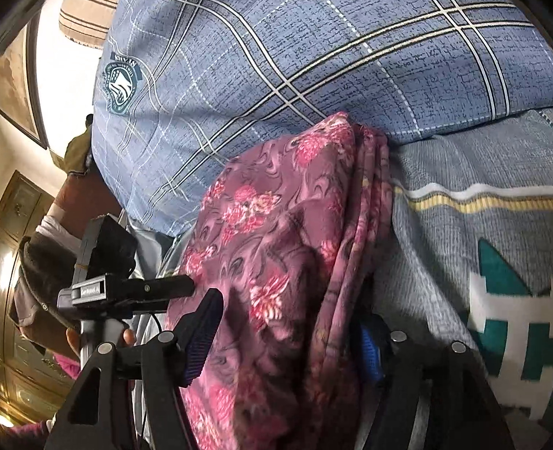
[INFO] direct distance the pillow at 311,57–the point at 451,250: 6 in
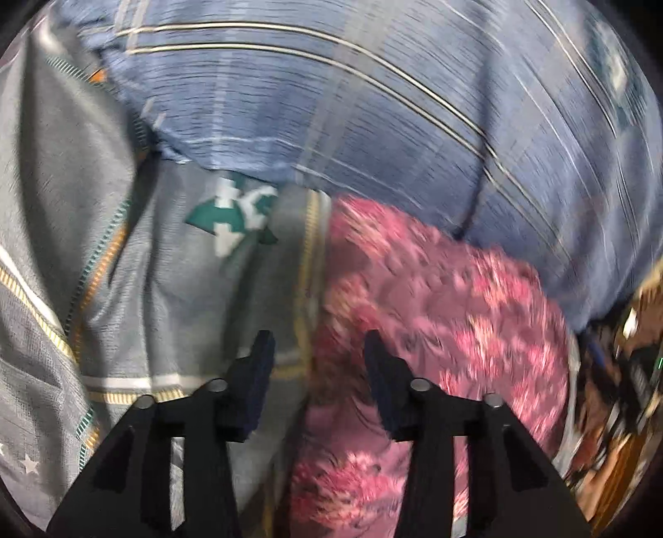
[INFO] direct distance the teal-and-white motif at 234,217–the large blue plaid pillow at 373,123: 5 in
